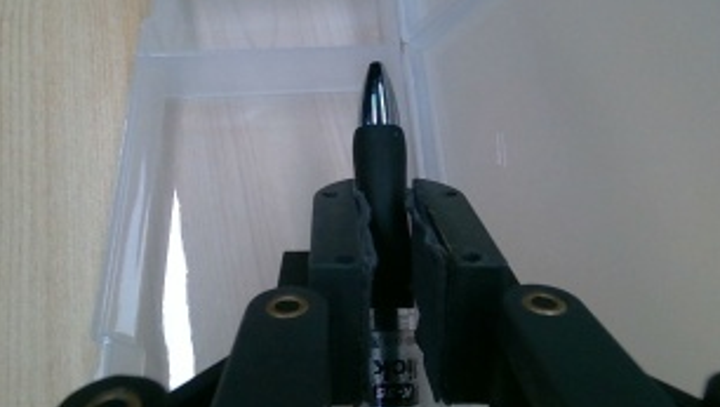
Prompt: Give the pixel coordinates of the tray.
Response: <234, 139>

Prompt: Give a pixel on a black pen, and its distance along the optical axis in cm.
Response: <380, 135>, 9.8 cm

